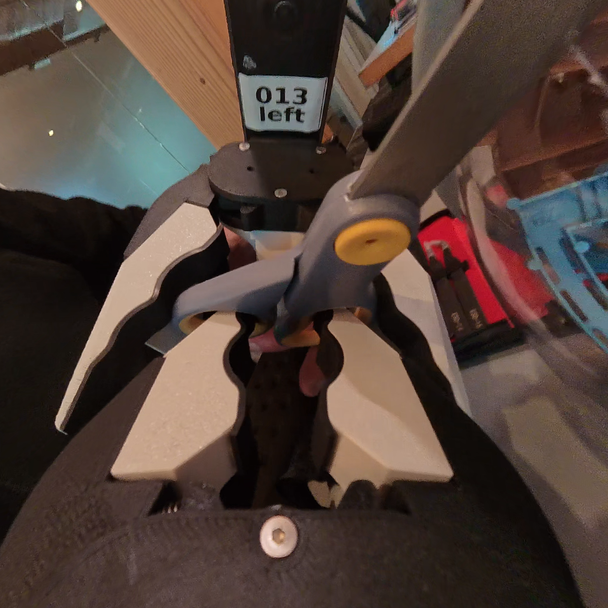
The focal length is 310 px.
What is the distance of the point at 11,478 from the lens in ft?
0.569

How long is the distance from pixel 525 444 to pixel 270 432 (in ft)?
0.521

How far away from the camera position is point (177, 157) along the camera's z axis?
332.7cm

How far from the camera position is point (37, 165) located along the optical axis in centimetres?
243.3

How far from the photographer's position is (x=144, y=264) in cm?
11.9

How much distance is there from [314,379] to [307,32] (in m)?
0.147

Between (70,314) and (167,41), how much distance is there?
615mm

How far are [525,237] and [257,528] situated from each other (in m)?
0.097

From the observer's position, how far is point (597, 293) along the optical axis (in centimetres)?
8.2

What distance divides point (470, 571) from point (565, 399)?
0.470 feet

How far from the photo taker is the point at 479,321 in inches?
7.87

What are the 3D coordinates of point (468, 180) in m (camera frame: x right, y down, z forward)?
(0.049, -0.037, 0.101)

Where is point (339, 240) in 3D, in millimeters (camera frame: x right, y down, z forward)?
(7, -14, 71)

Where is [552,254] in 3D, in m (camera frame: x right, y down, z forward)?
(0.065, -0.012, 0.088)

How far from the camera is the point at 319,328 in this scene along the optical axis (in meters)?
0.117

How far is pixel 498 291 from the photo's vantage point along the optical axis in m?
0.125

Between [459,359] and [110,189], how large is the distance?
338.2cm

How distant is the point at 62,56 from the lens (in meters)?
2.810

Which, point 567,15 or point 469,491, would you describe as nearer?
point 567,15
